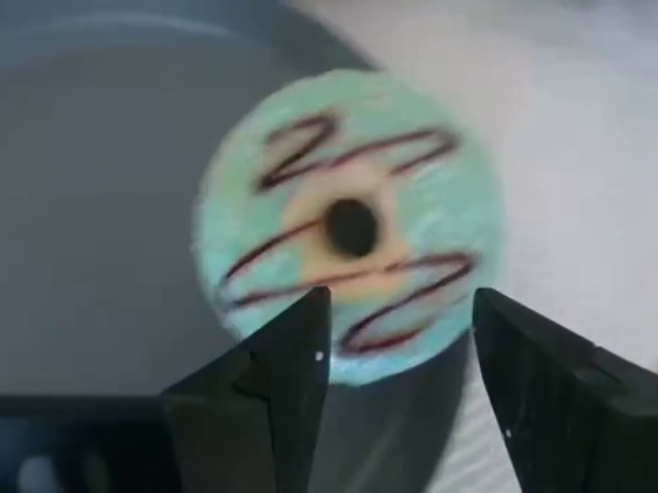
Which way should you move, and how far in each direction, so you point directly at the dark grey round plate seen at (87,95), in inches? Number only. Positive means right and down.
Answer:
[-3.7, -2.0]
Right or left: which way to slide the gripper toward the blue-iced sprinkled donut?
Answer:
left
How far is the dark grey round plate beyond where the jaws currently end, along the gripper axis, in inches? Number only.
Answer:
1.9
Point the gripper at the blue-iced sprinkled donut: going by the camera picture, up or down?
Answer:
up
